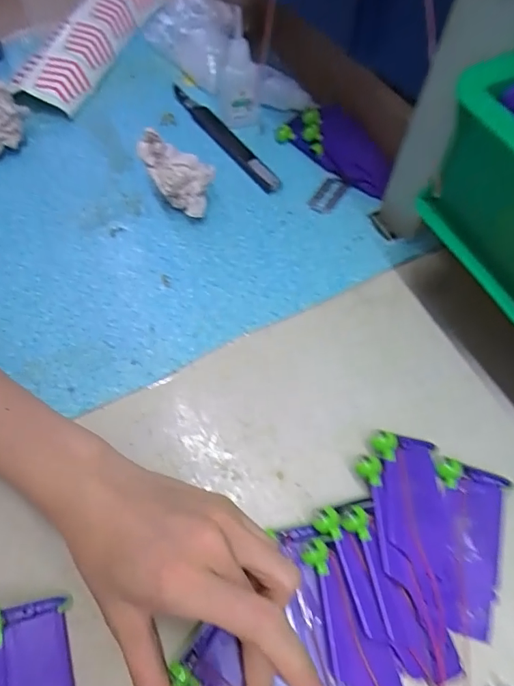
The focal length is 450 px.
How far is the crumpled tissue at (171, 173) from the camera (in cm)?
34.4
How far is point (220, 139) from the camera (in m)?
0.399
